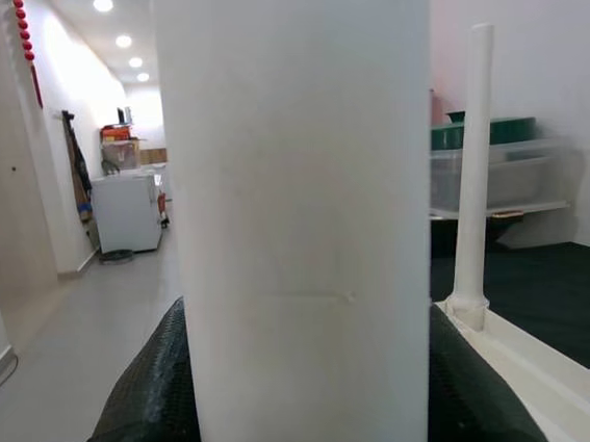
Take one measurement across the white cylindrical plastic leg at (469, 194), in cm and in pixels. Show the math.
Actual span ≈ 41.8 cm
Opposite edges: (467, 324), (473, 28)
Apparent span = √((473 − 467)² + (324 − 28)²) = 296 px
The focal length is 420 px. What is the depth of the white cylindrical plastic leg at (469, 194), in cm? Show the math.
Distance = focal length × actual span / apparent span = 420 × 41.8 / 296 = 59.3 cm
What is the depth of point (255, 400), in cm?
5.9
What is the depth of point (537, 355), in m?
0.496
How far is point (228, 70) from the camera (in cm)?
7.0
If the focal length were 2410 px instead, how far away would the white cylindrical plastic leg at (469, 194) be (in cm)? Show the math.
Distance = focal length × actual span / apparent span = 2410 × 41.8 / 296 = 340.3 cm
